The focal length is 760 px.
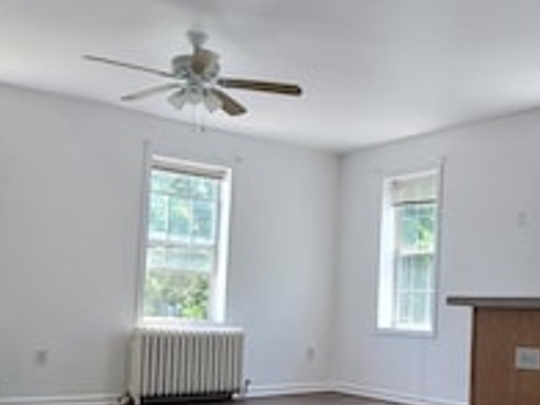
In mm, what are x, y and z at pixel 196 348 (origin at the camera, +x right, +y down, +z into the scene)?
(-603, 1311, 6938)

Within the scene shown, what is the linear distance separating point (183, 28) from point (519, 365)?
3064 millimetres

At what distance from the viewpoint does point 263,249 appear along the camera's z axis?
768 centimetres

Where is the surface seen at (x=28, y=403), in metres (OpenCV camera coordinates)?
(-1.86, 1.63, 6.49)

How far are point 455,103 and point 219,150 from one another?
2.45 metres

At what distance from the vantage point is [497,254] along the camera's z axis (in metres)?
6.19

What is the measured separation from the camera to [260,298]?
7.60 metres

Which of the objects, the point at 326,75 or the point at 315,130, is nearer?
the point at 326,75

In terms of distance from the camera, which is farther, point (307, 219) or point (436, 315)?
point (307, 219)

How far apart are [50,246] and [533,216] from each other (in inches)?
156

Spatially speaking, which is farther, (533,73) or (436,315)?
(436,315)

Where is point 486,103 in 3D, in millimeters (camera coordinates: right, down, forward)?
(1772, -814, 6015)

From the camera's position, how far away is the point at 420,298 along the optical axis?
7.05m

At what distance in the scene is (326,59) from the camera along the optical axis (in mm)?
5281

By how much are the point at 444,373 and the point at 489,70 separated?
2776 millimetres

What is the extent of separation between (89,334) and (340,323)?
251 cm

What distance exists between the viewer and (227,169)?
7567mm

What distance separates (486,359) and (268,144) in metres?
5.05

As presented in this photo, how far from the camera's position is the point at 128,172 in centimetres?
708

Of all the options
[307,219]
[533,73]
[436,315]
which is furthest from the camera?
[307,219]

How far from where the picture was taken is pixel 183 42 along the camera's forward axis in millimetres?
5164

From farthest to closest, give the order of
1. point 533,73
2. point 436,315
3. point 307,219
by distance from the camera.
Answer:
point 307,219 → point 436,315 → point 533,73

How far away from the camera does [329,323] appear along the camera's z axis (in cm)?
801
